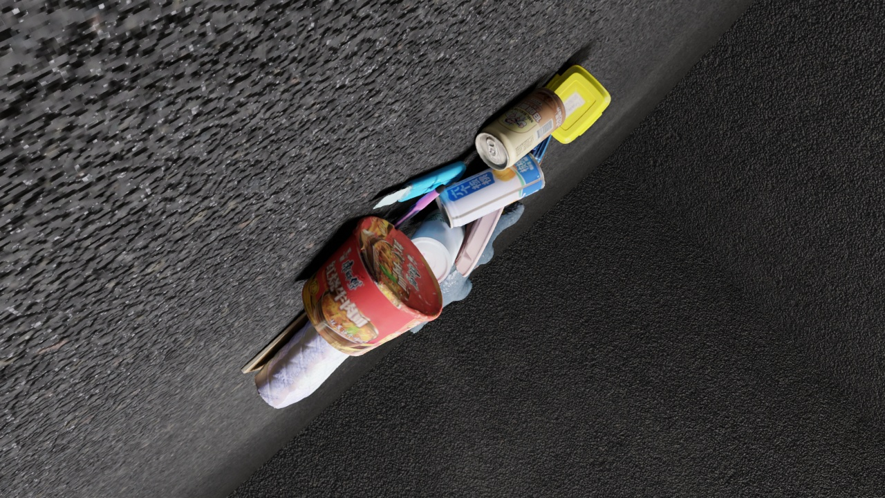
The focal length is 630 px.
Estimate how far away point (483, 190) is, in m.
0.794
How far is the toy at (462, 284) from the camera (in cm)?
128.6
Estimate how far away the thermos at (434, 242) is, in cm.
87.9
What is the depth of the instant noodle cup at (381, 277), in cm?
72.1
